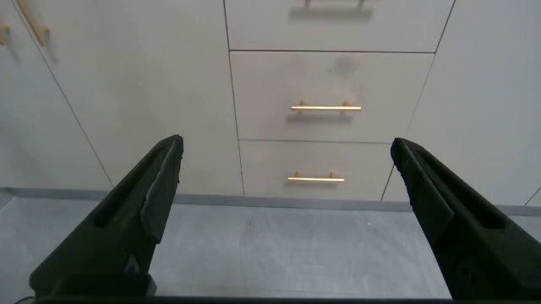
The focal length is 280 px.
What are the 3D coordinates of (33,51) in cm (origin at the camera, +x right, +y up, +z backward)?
(-51.0, 21.4, -58.9)

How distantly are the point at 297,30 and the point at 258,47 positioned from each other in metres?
0.09

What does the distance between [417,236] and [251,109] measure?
2.021 feet

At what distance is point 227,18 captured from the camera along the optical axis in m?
0.53

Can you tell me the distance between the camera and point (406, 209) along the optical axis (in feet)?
2.86

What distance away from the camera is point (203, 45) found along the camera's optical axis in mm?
562

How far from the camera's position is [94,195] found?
36.51 inches

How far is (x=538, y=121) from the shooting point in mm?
666

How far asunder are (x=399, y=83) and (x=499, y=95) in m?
0.24

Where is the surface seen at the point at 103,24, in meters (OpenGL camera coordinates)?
(-0.330, 0.252, -0.542)

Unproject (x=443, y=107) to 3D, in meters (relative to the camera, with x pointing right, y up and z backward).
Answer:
(0.409, 0.102, -0.645)

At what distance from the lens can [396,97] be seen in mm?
628

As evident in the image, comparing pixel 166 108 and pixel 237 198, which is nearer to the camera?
pixel 166 108

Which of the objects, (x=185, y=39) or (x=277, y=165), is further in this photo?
(x=277, y=165)

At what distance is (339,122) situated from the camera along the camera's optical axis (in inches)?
26.67

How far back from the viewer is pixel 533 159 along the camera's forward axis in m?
0.75

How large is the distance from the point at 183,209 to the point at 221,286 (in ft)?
0.94

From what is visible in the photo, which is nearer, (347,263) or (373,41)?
(373,41)

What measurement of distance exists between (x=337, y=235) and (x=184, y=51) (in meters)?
0.64

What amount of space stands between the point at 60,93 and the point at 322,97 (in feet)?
2.05

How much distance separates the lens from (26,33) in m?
0.56
